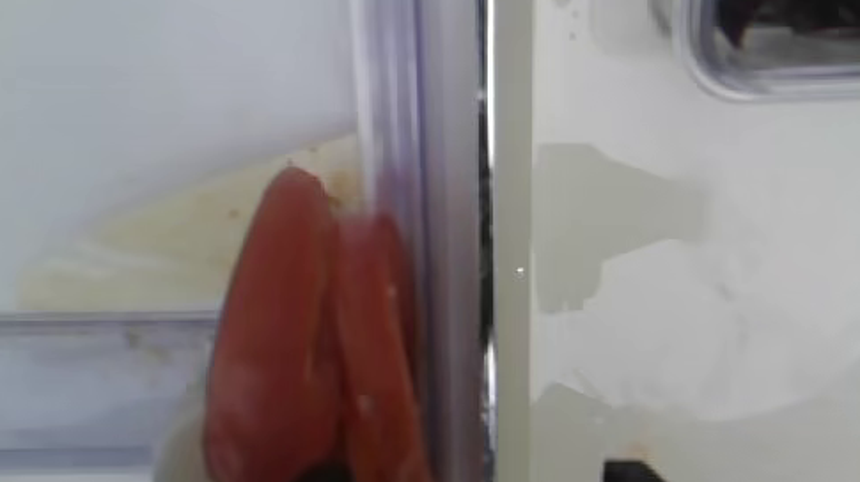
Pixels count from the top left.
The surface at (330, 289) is 4.6 centimeters above the work surface.
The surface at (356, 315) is 5.1 centimeters above the work surface.
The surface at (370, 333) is 5.2 centimeters above the work surface.
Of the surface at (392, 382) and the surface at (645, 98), the surface at (392, 382) is higher.
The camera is 16.8 centimeters above the work surface.
